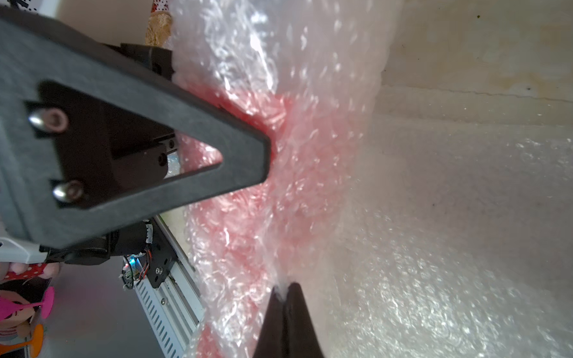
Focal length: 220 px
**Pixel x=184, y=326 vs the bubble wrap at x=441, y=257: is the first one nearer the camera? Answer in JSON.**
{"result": false}

